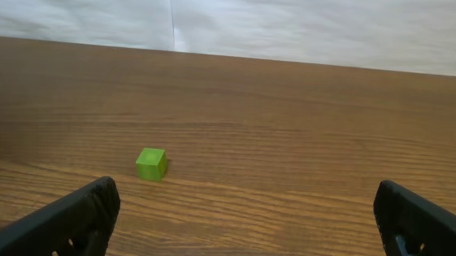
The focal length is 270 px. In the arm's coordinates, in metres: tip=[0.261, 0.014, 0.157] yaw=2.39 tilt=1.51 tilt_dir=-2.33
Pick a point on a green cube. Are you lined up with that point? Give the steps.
Green cube: at (150, 163)
Spot straight below the gripper: below the picture
Gap right in the picture ≈ -0.106 m
Gap up in the picture ≈ 0.160 m
Picture right, in the arm's axes = (cos(yaw), sin(yaw)) = (cos(2.39), sin(2.39)) = (-0.731, 0.683)
Picture up, in the arm's axes = (-sin(yaw), cos(yaw)) = (-0.683, -0.731)
Move = gap right × picture right + gap up × picture up = -0.106 × (-0.731, 0.683) + 0.160 × (-0.683, -0.731) = (-0.032, -0.189) m
New position = tip + move = (0.261, 0.014) + (-0.032, -0.189) = (0.229, -0.175) m
Distance to move = √((-0.032)² + (-0.189)²) = 0.192 m
Lined up (within 0.02 m)? 0.192 ≥ 0.02, so no
